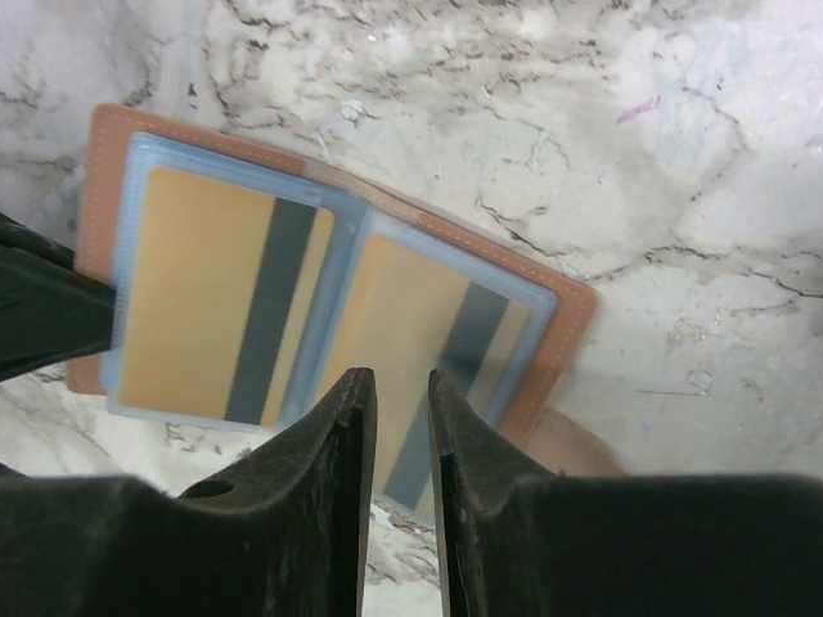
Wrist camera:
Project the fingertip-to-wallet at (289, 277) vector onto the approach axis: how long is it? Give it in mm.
42
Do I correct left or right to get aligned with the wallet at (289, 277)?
left
